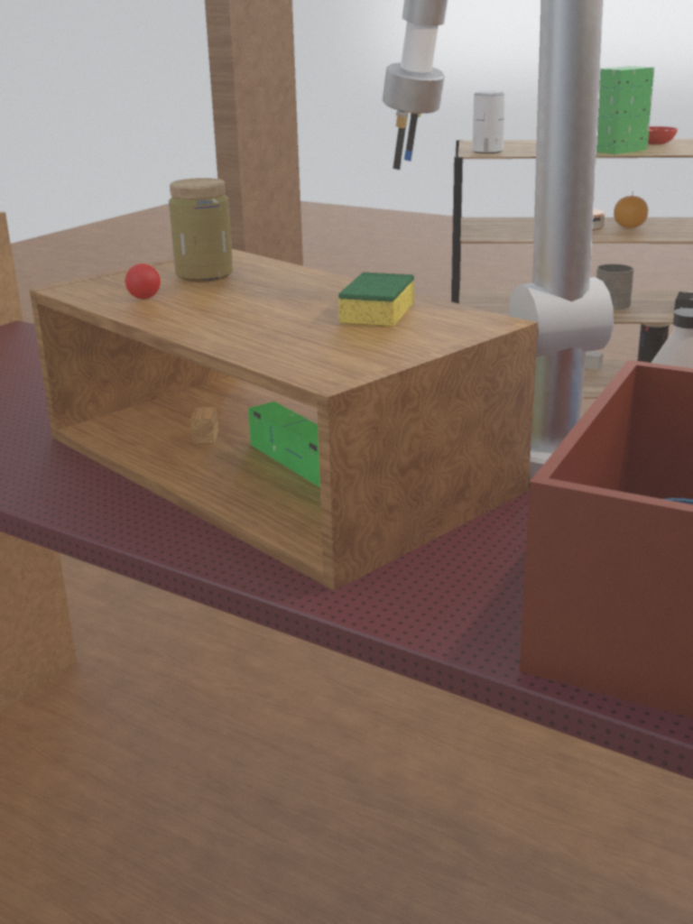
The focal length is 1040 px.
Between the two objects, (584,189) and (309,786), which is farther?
(309,786)

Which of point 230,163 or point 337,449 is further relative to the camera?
point 230,163

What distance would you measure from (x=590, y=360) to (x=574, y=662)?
1.81 m

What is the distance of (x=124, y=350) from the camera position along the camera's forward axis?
4.338ft

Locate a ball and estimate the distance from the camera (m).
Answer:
(143, 281), 1.146 m

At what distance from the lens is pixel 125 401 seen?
1346mm

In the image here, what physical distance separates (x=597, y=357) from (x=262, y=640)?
106.8 centimetres

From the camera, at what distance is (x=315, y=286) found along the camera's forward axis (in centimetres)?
120.5

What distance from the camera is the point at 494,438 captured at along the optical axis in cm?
106.0

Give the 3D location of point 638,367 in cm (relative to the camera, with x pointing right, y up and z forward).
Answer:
(28.0, 9.0, 99.2)

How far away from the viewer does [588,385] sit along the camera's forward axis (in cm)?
242.4

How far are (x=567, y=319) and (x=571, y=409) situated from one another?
106 millimetres

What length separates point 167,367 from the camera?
54.16 inches

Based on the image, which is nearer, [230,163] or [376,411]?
[376,411]

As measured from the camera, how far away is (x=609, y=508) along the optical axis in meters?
0.74

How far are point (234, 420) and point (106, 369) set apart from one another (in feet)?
0.57

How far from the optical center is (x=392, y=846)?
5.289ft

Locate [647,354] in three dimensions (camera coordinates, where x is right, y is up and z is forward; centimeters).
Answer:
(71.8, 25.7, 247.2)
